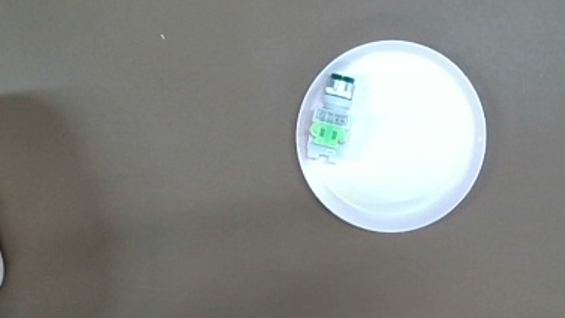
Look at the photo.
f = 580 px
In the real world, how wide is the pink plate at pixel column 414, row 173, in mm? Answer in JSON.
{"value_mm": 185}
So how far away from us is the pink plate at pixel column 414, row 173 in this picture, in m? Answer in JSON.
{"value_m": 0.582}
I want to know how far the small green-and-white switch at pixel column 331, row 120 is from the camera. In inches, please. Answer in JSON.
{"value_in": 21.6}
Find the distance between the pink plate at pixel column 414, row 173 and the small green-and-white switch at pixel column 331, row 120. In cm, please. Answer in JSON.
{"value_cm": 9.9}
